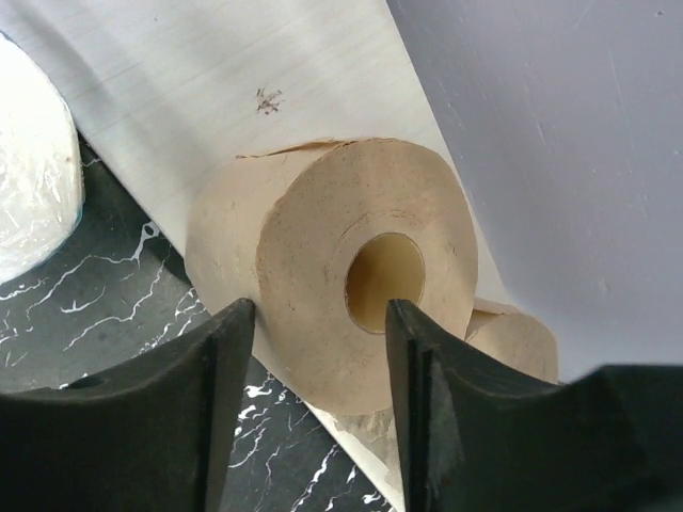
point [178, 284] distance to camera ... 29.3 cm
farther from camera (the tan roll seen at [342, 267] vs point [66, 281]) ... Point [66, 281]
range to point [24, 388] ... 25.4 cm
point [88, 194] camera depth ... 25.5 cm
